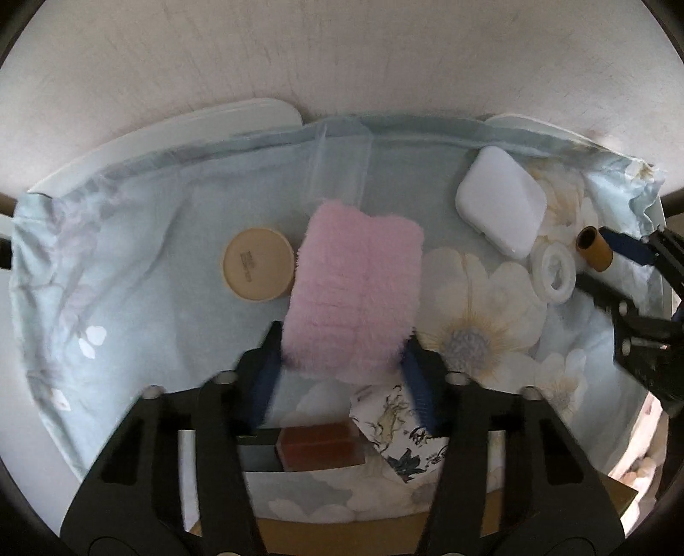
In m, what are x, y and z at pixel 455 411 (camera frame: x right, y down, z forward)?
(0.033, 0.037, 0.065)

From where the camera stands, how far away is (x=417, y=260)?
11.2 centimetres

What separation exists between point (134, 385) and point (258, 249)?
13.5 centimetres

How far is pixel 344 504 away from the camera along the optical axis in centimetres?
12.4

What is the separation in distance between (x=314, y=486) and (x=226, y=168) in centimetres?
20.5

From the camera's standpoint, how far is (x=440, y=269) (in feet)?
0.455

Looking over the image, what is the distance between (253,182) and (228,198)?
18mm

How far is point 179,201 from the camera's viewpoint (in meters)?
0.140

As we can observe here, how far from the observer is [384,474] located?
0.417ft

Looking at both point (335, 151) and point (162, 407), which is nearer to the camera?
point (162, 407)

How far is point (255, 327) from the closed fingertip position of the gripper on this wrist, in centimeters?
4.8

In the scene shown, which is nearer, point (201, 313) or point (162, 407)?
point (162, 407)

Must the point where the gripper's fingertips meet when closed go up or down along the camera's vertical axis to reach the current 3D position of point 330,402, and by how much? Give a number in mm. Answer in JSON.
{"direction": "down", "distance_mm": 30}

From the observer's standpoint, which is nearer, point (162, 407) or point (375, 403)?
point (162, 407)

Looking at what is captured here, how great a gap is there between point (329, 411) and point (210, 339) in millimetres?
78

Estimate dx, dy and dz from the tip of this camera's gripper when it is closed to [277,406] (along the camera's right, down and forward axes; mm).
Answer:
(-35, 34, 2)

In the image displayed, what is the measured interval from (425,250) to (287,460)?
133 mm

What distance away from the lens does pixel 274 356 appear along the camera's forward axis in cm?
9.5

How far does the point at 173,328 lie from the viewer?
13.5 centimetres

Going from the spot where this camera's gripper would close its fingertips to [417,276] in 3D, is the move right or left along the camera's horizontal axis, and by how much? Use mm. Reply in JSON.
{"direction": "right", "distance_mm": 33}

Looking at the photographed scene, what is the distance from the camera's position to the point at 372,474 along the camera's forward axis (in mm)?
127

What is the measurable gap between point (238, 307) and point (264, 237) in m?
0.043

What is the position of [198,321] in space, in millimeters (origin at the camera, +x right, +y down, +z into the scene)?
(-83, 22, 136)

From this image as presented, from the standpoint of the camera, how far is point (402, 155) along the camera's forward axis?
145 millimetres

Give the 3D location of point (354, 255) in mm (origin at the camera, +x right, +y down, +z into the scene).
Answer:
(5, -11, 107)
